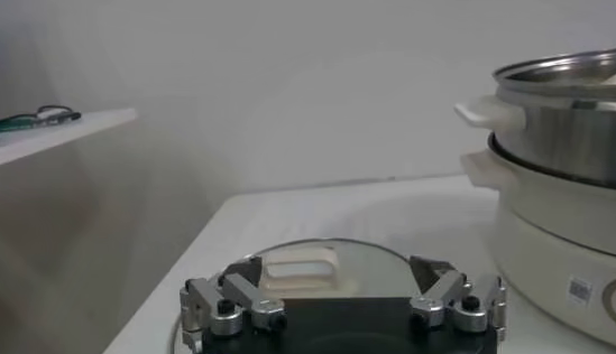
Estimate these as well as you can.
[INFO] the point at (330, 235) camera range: 55.1 cm
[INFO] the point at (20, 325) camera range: 97.1 cm
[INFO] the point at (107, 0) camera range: 67.7 cm
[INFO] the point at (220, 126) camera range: 72.9 cm
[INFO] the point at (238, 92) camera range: 70.4 cm
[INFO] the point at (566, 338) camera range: 31.0 cm
